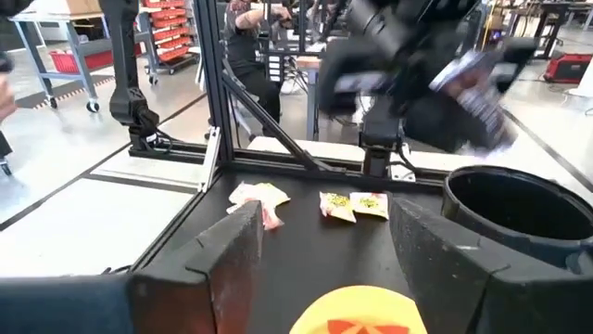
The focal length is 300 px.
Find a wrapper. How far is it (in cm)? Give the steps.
Pixel: (334, 203)
Edge pixels: (319, 203), (352, 210)
Apparent size = √((352 - 319)² + (210 - 203)²) = 34 px
Physical size ≈ 6.4 cm
Distance = focal length × physical size / apparent size = 300 × 6.4 / 34 = 56.5 cm
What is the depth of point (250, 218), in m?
0.087
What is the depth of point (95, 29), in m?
3.449
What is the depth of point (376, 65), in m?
0.220
